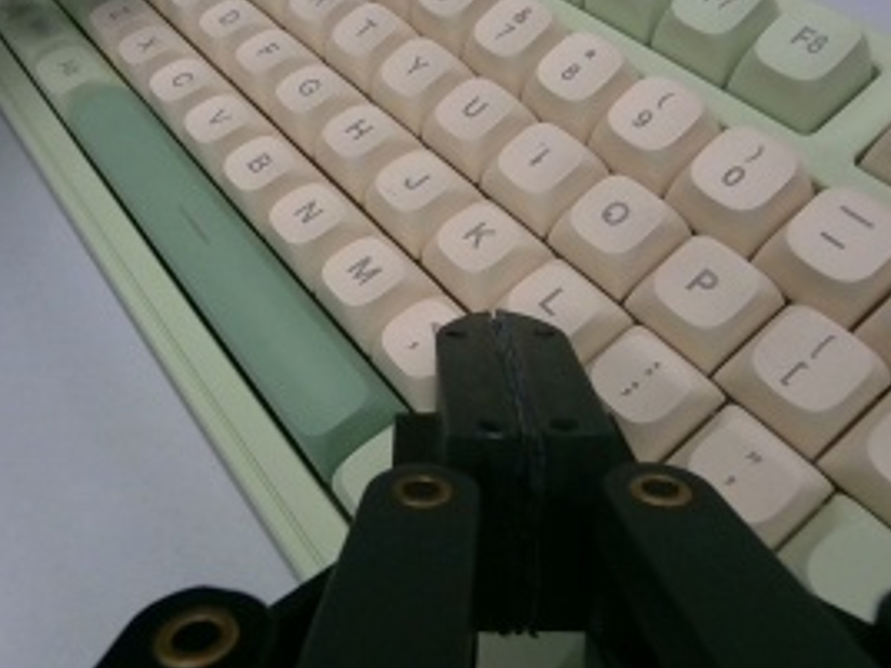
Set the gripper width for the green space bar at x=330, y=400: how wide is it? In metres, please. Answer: Probably around 0.016 metres.
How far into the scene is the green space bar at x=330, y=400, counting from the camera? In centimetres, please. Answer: Close to 11.9 centimetres.
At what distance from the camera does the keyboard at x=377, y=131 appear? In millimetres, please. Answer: It's roughly 145 millimetres from the lens.
